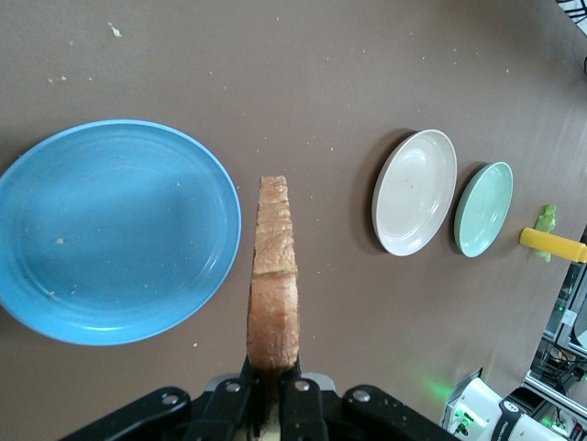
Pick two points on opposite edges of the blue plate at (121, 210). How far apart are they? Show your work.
Actual size ≈ 19.4 cm
Opposite edges: (120, 120), (120, 343)
Size in the image = 343 - 120 = 223 px
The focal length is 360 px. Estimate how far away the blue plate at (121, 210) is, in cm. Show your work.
Depth = focal length * actual size / size in the image = 360 * 19.4 / 223 = 31.3 cm
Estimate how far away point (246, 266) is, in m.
0.410
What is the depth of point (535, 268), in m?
1.117
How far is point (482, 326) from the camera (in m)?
0.975
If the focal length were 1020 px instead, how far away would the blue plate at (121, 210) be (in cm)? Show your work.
Depth = focal length * actual size / size in the image = 1020 * 19.4 / 223 = 88.7 cm
